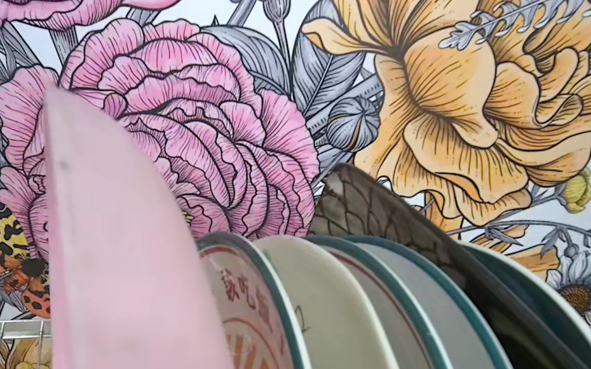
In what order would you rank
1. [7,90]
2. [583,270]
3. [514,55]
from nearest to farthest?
[7,90] < [514,55] < [583,270]

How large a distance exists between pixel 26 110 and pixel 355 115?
31.4 cm

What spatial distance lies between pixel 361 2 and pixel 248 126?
136 mm

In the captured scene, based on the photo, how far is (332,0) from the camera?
39.6 centimetres

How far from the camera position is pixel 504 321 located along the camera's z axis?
152mm

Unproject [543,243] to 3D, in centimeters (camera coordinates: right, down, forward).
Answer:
(27.0, 6.8, 52.5)

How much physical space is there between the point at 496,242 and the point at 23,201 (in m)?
0.519

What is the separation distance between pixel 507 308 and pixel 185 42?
1.081ft

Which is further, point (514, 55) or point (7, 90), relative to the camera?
point (514, 55)

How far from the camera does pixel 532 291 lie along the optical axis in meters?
0.189

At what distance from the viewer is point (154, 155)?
0.418 m

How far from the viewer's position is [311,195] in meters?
0.462

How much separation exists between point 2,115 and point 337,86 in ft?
1.046

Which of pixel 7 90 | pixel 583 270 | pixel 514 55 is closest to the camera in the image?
pixel 7 90

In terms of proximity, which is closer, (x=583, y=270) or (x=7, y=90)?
(x=7, y=90)

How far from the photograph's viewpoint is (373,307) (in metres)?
0.142

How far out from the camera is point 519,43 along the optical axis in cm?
43.5

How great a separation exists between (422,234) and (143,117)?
1.000ft

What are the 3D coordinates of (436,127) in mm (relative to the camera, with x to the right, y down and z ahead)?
(131, -47, 454)

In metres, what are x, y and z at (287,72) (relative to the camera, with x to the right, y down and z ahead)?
(-0.012, -0.092, 0.412)

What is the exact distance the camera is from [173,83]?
39.7 cm

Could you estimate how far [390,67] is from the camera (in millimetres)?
426

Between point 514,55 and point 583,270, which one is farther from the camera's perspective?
point 583,270
